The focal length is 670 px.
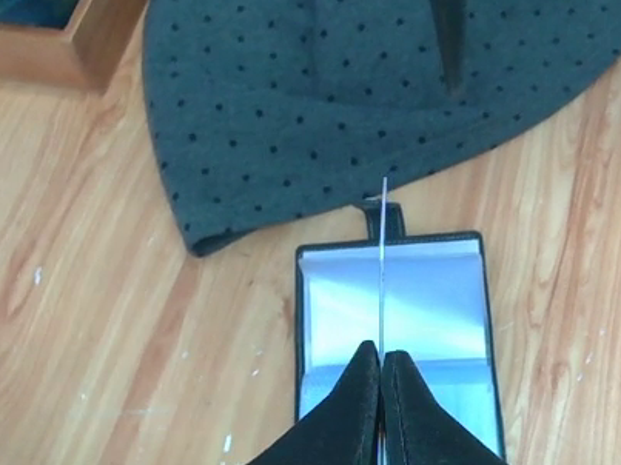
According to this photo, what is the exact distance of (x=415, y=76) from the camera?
399mm

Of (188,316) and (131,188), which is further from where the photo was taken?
(131,188)

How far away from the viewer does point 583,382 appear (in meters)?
0.323

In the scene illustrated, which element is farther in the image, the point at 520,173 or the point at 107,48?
the point at 107,48

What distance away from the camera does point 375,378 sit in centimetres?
12.1

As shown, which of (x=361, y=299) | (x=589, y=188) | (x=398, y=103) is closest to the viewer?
(x=361, y=299)

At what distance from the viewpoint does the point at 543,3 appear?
416 millimetres

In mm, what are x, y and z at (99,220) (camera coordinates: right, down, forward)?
(-123, -6, 411)

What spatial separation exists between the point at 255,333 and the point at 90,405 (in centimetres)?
9.3

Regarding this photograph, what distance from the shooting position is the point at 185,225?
1.219 feet

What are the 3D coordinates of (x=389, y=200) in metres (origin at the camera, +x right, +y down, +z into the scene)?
(0.046, -0.018, 0.387)

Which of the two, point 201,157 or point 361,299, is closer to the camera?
point 361,299

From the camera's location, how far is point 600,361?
32.6 centimetres

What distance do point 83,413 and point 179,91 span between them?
18.5 centimetres

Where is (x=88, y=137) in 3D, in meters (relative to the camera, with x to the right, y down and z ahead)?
(-0.137, -0.058, 0.441)

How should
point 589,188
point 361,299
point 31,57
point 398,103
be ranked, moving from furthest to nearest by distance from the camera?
point 31,57 → point 398,103 → point 589,188 → point 361,299

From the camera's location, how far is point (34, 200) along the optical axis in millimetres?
425

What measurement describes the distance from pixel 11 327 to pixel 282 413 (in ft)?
0.534

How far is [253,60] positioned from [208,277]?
0.476 feet

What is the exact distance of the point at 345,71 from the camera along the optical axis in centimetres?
40.6

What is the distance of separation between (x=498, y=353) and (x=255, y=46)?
0.245 metres

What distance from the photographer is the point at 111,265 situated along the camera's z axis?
39.6 centimetres

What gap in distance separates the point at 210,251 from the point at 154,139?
0.073 m
